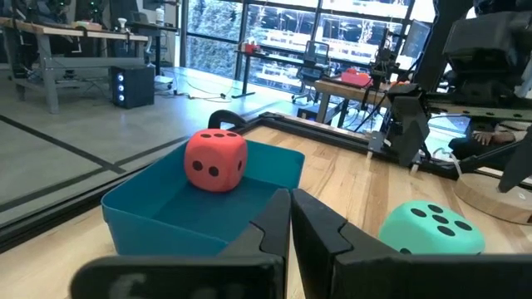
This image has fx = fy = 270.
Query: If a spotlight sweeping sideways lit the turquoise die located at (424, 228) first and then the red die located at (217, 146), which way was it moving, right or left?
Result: left
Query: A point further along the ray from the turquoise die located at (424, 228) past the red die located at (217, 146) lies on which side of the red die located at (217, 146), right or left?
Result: left
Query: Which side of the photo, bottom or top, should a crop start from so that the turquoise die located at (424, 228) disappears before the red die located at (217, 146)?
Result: bottom
